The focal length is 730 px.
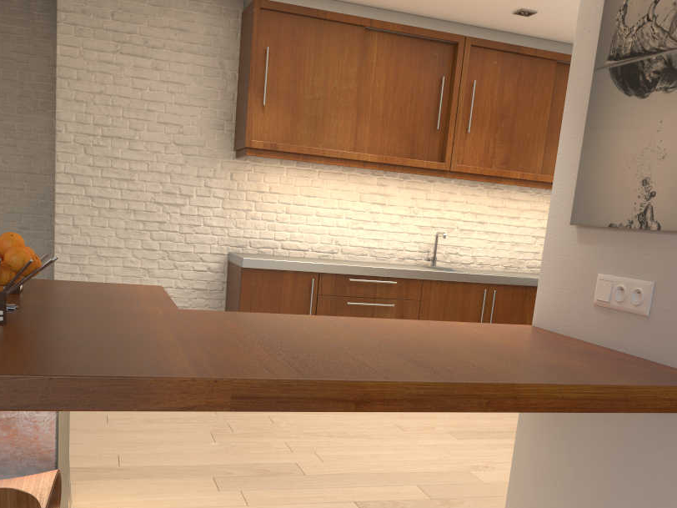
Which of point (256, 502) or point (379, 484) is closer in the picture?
point (256, 502)

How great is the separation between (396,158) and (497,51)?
3.90 feet

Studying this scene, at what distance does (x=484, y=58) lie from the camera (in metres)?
6.08

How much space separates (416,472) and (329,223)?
2933 mm

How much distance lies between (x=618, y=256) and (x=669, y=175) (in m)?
0.32

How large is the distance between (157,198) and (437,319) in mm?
2426

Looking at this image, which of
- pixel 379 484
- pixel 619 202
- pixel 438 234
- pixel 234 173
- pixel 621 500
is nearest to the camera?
pixel 621 500

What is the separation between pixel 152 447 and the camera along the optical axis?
3693 millimetres

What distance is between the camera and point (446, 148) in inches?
237

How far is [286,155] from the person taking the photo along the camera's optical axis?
5620 millimetres

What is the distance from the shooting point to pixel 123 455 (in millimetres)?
3527

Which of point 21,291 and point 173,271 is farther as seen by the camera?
point 173,271

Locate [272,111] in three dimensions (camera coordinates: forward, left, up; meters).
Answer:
(5.58, 0.49, 1.03)

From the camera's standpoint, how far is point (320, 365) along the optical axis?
67.2 inches

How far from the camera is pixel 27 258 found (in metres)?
2.04

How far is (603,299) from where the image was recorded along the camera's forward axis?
2.47 m

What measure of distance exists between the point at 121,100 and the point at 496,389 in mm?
4655

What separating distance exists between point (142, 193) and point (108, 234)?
16.4 inches

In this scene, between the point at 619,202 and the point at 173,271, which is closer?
the point at 619,202

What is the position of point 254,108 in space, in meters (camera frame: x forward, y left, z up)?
(5.53, 0.61, 1.04)

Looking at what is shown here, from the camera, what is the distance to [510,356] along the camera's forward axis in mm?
2084

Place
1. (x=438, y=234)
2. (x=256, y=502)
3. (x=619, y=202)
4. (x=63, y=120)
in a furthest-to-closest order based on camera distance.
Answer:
(x=438, y=234) > (x=63, y=120) > (x=256, y=502) > (x=619, y=202)

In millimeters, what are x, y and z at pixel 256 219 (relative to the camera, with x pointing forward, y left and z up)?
(6023, 670, 270)
